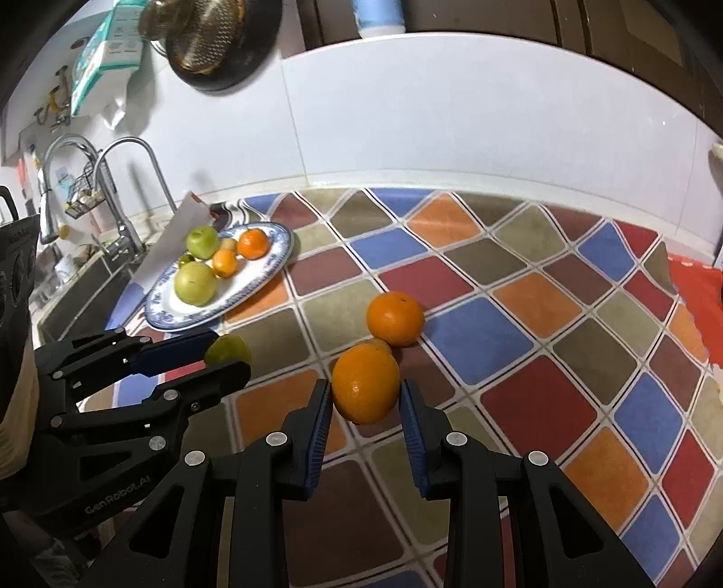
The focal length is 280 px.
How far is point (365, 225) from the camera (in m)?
0.345
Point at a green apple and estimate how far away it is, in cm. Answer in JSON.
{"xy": [202, 241], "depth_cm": 32.8}
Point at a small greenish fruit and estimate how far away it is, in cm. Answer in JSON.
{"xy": [227, 348], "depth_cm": 13.7}
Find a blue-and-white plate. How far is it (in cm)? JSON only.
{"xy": [169, 315], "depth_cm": 26.2}
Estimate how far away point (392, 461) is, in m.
0.145
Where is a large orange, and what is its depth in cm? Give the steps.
Pixel: (365, 376)
Opposite edges: (366, 343), (366, 424)
Apparent size = 424 - 343 = 81 px
Actual size ~ 3.4 cm
Distance = focal length * actual size / apparent size = 280 * 3.4 / 81 = 11.8 cm
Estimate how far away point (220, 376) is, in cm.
12.2
